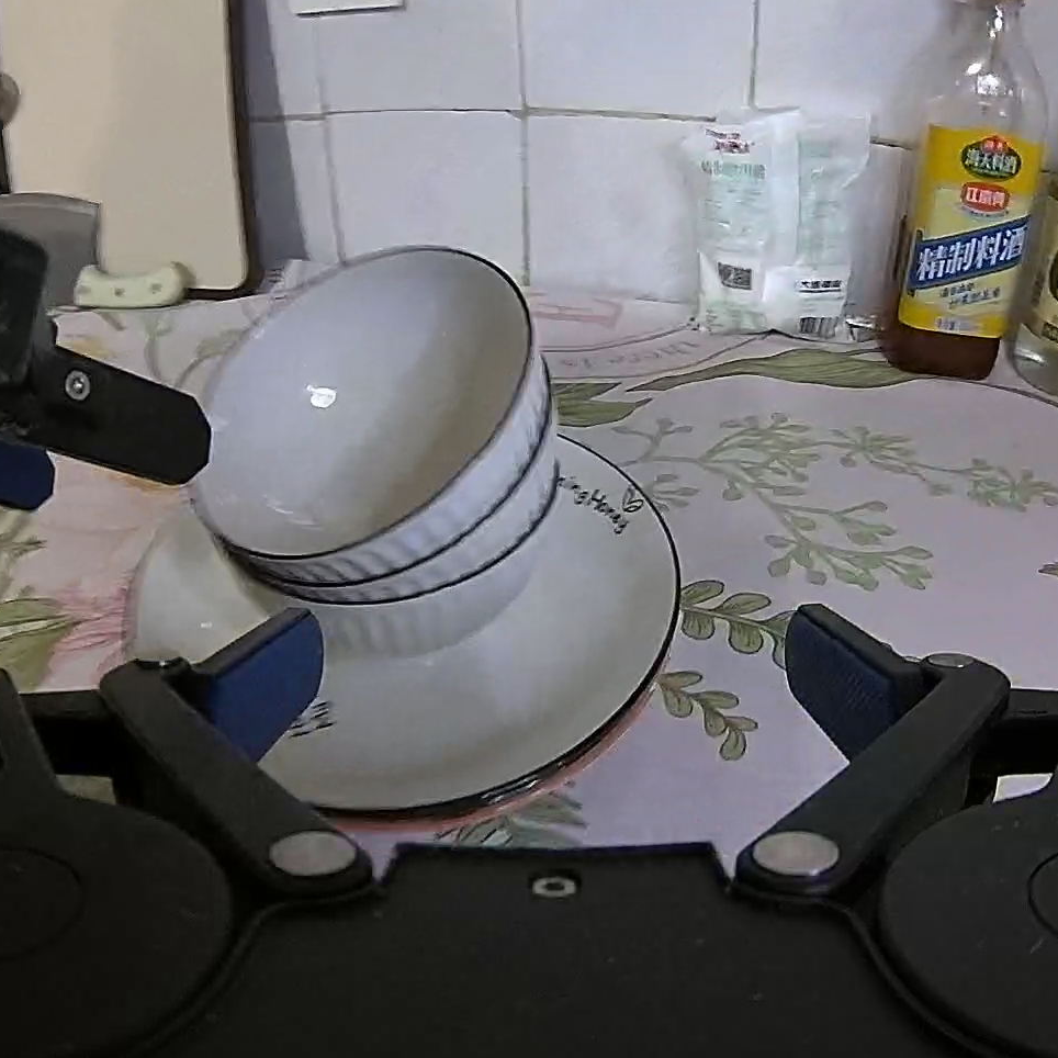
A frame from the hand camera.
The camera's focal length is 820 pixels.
I'm curious how wide the wide bowl @ [385, 408] is. I need it in millimeters. No need to be exact.
115 millimeters
Tell me the distance between the camera and the wide bowl @ [385, 408]. I need it in millimeters. No need to be exact.
278 millimeters
